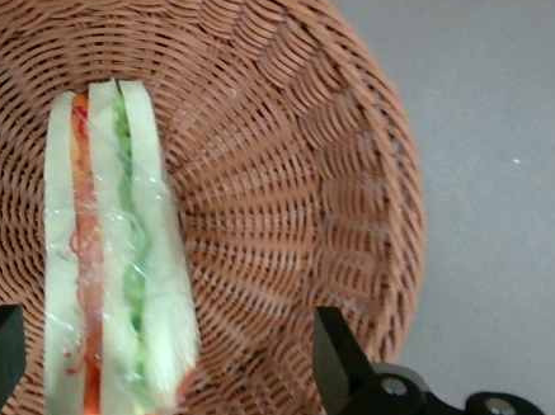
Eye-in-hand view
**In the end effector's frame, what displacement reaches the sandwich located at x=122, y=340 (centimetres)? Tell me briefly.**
Estimate: 1.7 cm left, 1.1 cm down and 0.2 cm forward.

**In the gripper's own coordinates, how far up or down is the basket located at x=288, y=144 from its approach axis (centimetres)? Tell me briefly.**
A correction of 4.2 cm up.

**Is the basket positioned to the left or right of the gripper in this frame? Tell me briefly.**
Right, no doubt.

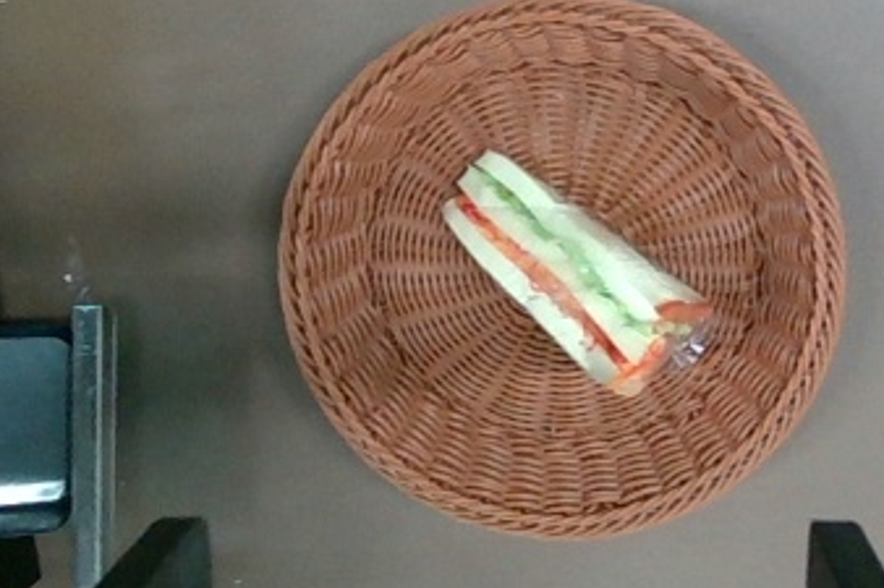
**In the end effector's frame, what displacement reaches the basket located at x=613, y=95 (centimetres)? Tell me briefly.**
Estimate: 2.5 cm right, 5.0 cm up and 39.5 cm forward.

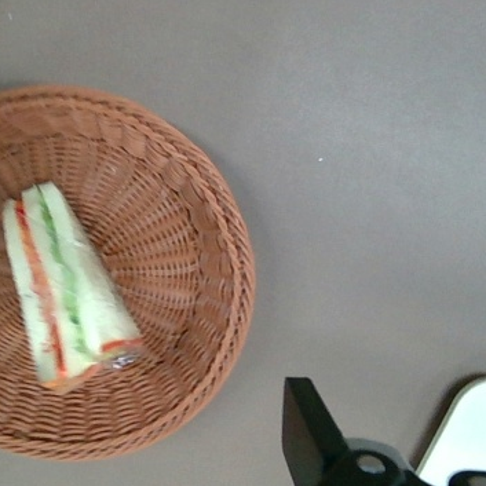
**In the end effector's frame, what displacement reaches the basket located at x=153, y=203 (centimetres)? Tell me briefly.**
Estimate: 0.0 cm right, 1.7 cm up and 26.3 cm forward.

